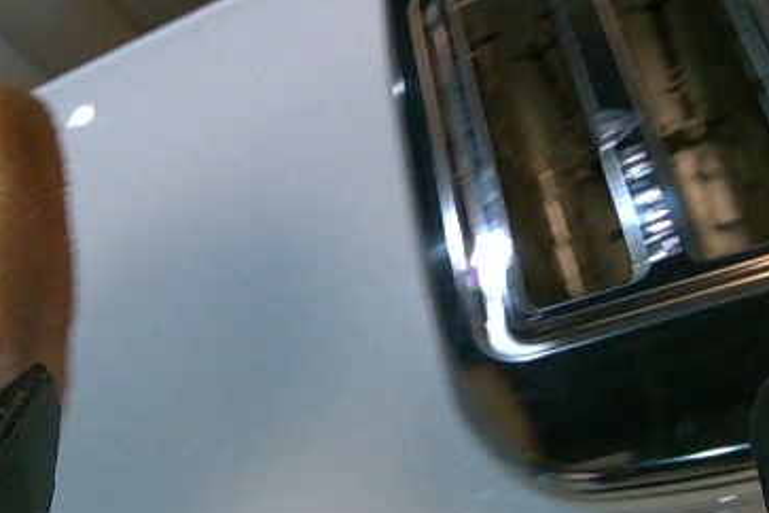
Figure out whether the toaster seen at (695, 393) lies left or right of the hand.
right
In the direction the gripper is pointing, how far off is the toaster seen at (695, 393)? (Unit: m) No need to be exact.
~0.09 meters
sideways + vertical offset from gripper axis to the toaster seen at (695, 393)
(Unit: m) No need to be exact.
0.09 meters to the right, 0.08 meters down
